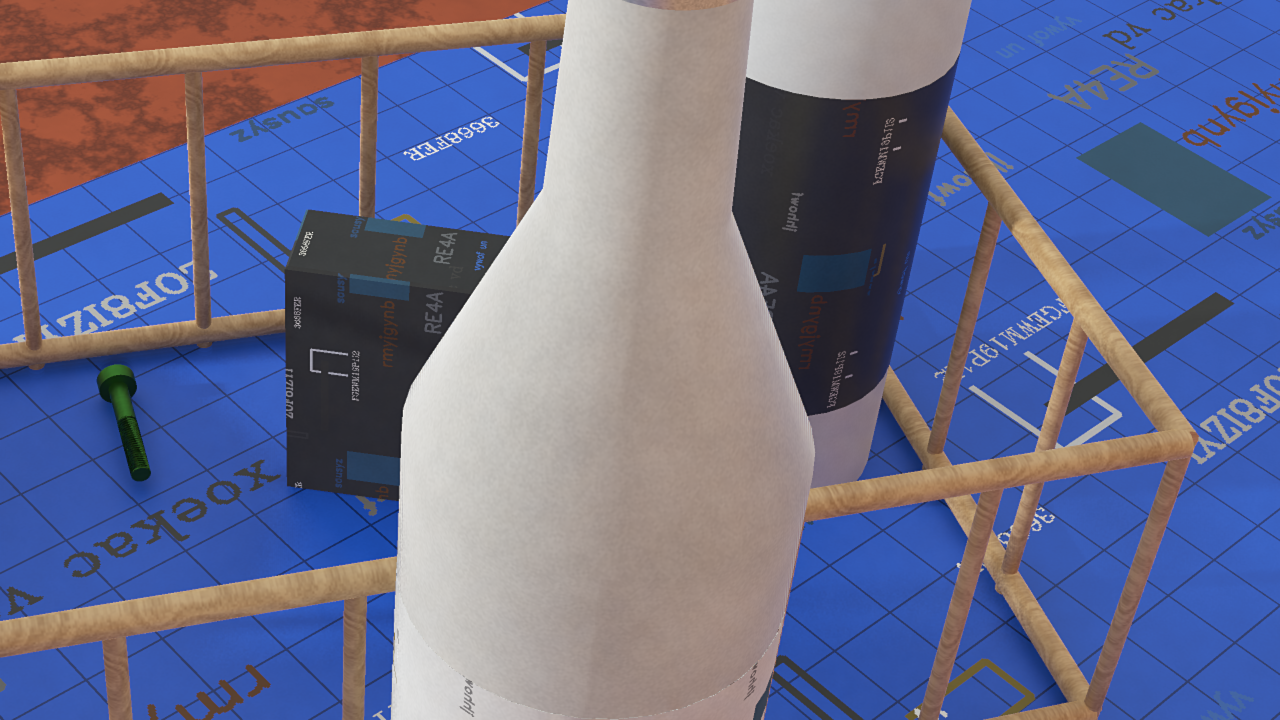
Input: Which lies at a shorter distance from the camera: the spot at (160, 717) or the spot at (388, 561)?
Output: the spot at (388, 561)
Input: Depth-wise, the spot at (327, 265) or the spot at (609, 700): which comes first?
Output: the spot at (609, 700)
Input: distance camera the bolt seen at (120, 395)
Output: approximately 65.1 centimeters
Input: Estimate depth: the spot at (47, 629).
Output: approximately 44.5 centimeters
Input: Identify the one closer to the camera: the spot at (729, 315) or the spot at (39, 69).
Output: the spot at (729, 315)
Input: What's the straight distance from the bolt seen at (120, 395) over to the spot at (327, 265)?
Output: approximately 10.2 centimeters
